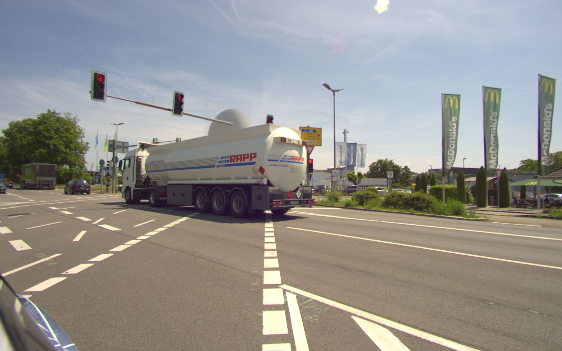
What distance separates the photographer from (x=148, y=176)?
714 inches

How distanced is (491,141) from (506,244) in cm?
1896

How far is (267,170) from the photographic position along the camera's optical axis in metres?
10.1

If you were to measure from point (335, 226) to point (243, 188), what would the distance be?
11.9 ft

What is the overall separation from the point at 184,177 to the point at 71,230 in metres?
5.48

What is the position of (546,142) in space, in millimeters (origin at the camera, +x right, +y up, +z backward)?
(18444, 2128, -19947)

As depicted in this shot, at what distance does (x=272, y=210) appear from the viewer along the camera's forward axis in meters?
9.75

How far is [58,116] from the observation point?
238 feet

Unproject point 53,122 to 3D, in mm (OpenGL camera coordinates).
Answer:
(-52381, 11742, -68530)

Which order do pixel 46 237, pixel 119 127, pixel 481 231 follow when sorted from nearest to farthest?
pixel 46 237
pixel 481 231
pixel 119 127

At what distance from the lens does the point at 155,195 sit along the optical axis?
16179 mm

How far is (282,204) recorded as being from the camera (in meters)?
9.46

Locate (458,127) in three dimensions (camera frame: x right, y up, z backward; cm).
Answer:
(1508, 382, -2424)

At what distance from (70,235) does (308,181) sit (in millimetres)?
7545

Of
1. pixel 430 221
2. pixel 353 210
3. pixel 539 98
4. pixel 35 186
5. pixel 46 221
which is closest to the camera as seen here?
pixel 46 221

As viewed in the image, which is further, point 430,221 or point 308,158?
point 430,221

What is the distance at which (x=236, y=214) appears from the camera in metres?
11.1

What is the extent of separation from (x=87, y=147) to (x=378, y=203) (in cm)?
8152

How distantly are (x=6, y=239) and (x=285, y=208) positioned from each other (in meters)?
7.78

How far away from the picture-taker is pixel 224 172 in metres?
11.7

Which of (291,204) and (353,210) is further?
(353,210)

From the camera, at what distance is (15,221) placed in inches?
447

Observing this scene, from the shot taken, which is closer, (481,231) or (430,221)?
(481,231)
